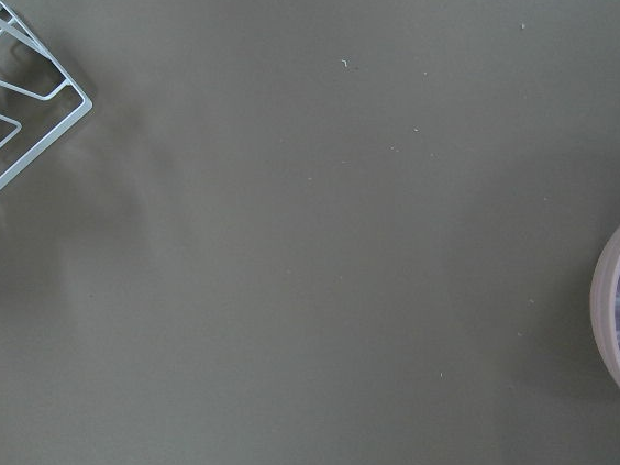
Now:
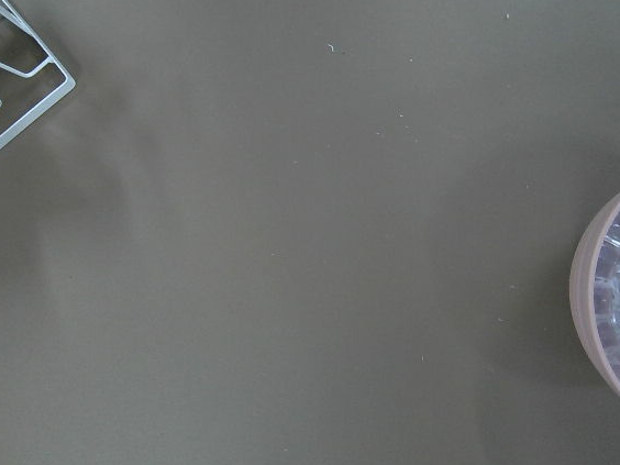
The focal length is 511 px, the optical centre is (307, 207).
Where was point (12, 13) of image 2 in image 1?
[30, 37]
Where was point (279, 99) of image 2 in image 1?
[293, 116]
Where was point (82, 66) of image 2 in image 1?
[99, 88]
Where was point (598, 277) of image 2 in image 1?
[619, 294]
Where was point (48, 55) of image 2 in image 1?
[66, 78]
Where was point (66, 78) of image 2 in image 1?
[83, 100]
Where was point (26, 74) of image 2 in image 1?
[44, 97]
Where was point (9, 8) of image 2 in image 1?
[26, 32]
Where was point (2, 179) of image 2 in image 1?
[23, 200]
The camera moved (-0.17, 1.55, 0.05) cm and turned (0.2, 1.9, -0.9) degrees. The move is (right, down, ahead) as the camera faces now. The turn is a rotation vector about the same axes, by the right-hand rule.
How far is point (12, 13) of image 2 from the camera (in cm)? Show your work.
In image 1: (30, 37)
Lens distortion: small
With the camera's turn undone = (30, 37) rotated by (-0.2, -1.9, 0.9) degrees = (11, 31)
Disparity in y = 31 - 13 = 18 px
Pixels from centre = 31 - 207 = -176 px
Depth = (focal length · move down - pixels from centre · move ahead) / disparity = (511 · 1.55 - (-176) · 0.05) / 18 = (792.05 - (-8.8)) / 18 = 800.85 / 18 = 44.5 cm
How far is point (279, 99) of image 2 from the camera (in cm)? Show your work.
In image 1: (293, 116)
Lens distortion: small
With the camera's turn undone = (293, 116) rotated by (-0.2, -1.9, 0.9) degrees = (277, 117)
Disparity in y = 117 - 99 = 18 px
Pixels from centre = 117 - 207 = -90 px
Depth = (focal length · move down - pixels from centre · move ahead) / disparity = (511 · 1.55 - (-90) · 0.05) / 18 = (792.05 - (-4.5)) / 18 = 796.55 / 18 = 44.3 cm
